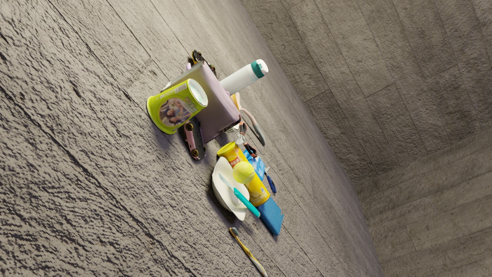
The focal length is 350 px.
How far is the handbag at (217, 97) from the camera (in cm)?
100.0
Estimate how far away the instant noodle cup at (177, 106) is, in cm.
88.8
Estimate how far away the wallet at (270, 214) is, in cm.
119.6
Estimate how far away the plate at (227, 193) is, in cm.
100.4
